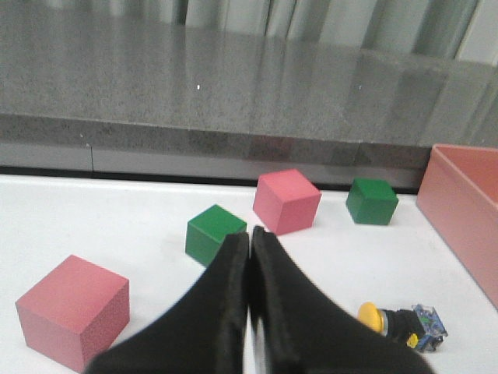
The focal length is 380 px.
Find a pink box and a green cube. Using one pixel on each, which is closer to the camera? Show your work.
Pink box: at (73, 313), depth: about 29.8 cm
Green cube: at (208, 229), depth: about 41.5 cm
Depths: 29.8 < 41.5
Answer: pink box
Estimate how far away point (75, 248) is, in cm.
42.7
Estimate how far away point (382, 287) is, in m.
0.447
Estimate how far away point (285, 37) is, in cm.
103.8
